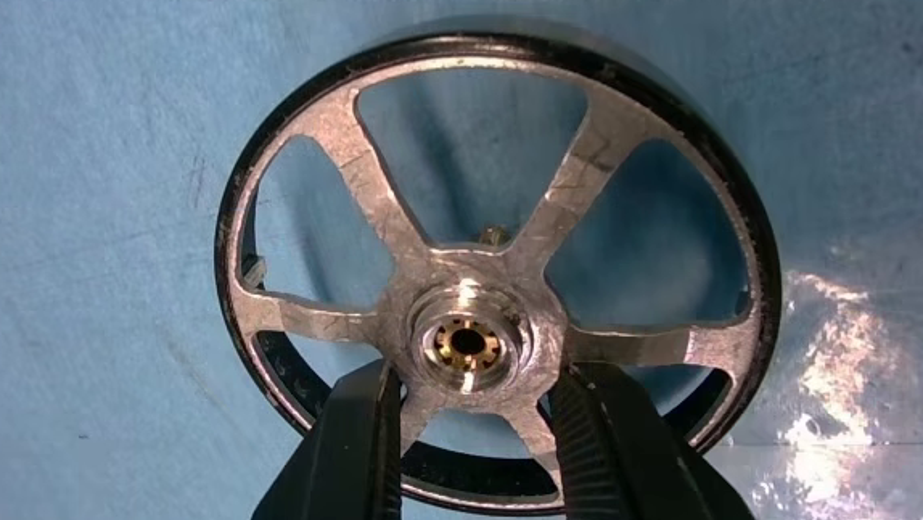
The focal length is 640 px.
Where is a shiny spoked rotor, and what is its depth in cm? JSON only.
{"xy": [475, 332], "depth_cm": 9.4}
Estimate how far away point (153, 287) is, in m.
0.16
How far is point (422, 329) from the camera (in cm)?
9.3
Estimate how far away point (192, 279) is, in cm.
14.9
